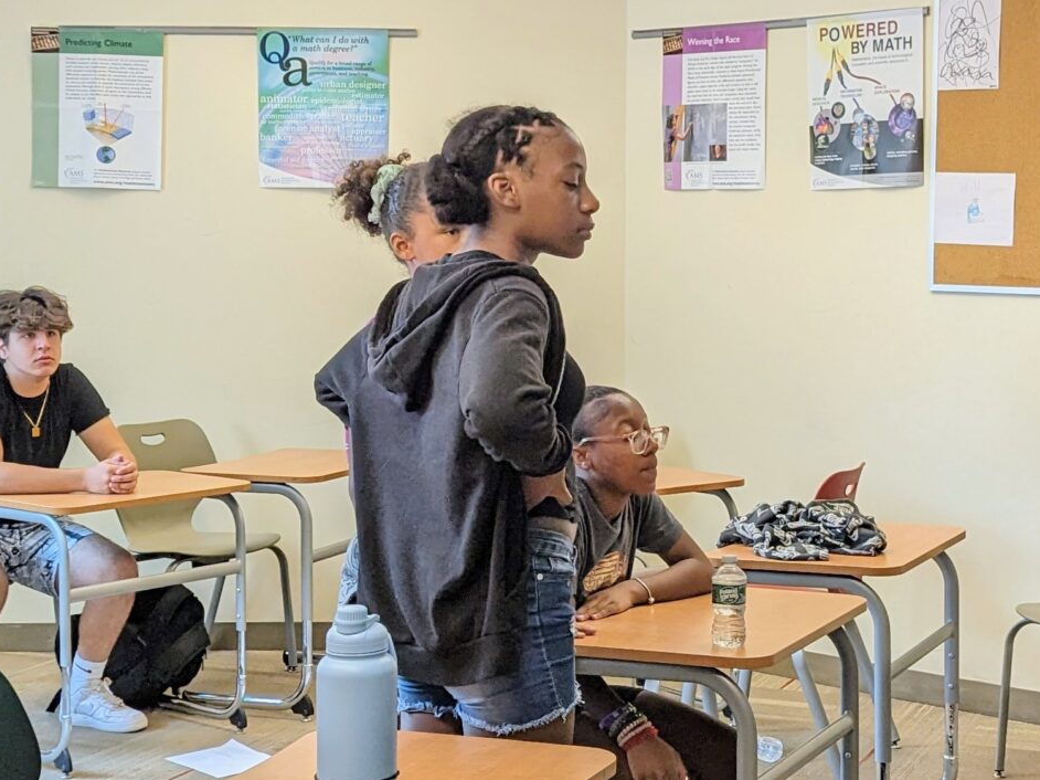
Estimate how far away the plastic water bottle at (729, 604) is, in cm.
311.7
